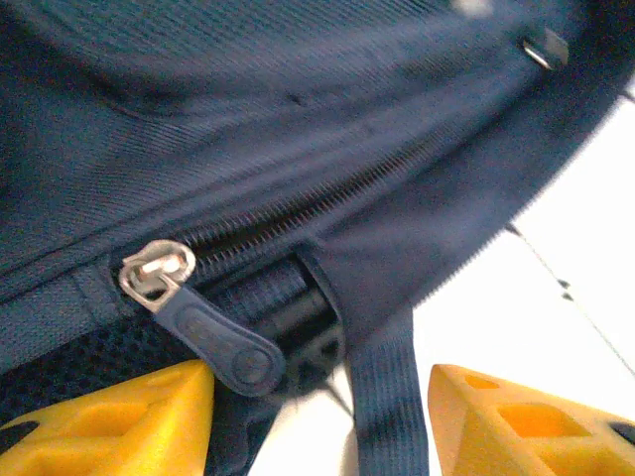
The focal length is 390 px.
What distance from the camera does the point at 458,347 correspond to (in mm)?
148

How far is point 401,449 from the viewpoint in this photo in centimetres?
12.6

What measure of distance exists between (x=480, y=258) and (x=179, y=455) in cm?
12.8

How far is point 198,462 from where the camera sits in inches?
3.22

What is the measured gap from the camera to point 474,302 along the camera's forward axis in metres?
0.152

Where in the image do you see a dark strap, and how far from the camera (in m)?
(382,397), 0.129 m

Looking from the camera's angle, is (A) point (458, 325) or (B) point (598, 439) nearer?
(B) point (598, 439)

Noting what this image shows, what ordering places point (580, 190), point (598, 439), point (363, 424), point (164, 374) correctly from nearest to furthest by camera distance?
1. point (598, 439)
2. point (164, 374)
3. point (363, 424)
4. point (580, 190)

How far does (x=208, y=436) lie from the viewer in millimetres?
90

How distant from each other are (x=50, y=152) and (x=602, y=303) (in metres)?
0.199

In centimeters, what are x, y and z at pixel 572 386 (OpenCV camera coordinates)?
(10.2, 5.8, 15.4)

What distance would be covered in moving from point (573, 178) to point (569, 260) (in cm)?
3.7

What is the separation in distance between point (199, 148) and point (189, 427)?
5.6cm

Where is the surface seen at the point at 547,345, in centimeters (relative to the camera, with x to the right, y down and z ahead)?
(9.2, 4.2, 15.5)

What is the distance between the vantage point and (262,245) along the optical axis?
0.093m

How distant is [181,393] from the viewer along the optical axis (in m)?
0.075

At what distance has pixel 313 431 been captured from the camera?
0.132 meters

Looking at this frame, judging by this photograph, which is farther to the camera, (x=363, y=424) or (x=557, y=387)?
(x=557, y=387)
